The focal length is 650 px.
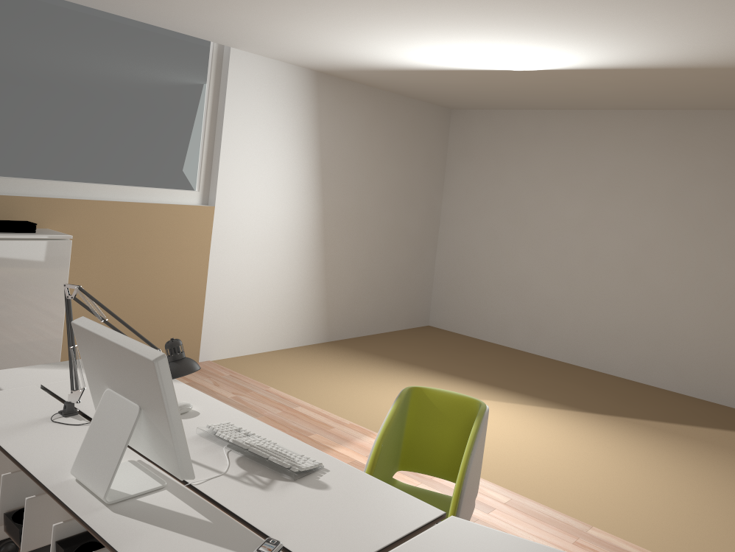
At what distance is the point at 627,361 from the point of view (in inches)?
256

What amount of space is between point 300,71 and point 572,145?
9.76 ft

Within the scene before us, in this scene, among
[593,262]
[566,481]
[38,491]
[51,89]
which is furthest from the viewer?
[593,262]

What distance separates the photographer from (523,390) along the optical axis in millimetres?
5751

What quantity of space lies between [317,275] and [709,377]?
12.2 feet

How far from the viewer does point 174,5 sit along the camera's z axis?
13.0 ft

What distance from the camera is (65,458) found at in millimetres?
2034

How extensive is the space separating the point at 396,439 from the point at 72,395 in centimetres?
121

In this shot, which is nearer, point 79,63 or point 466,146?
point 79,63

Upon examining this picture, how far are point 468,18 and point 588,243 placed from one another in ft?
12.1

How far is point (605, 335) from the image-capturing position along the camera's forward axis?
6618mm

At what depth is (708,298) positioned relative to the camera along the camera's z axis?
5.97 metres

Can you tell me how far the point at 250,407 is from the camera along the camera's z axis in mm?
4614

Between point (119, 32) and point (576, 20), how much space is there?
319 cm

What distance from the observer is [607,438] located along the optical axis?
480 cm

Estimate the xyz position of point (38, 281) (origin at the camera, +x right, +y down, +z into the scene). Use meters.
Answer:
(-2.02, 0.03, 4.02)

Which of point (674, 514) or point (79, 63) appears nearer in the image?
point (674, 514)

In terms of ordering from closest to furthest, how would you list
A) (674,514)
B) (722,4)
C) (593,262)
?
(722,4)
(674,514)
(593,262)

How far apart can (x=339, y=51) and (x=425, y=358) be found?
10.1ft

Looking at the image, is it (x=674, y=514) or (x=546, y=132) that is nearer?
(x=674, y=514)

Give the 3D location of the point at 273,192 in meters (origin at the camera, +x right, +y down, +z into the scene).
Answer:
(-0.84, -0.75, 5.78)

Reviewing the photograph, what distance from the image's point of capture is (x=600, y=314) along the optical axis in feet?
21.8

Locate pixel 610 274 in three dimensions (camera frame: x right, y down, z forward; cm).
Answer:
(243, -2, 654)
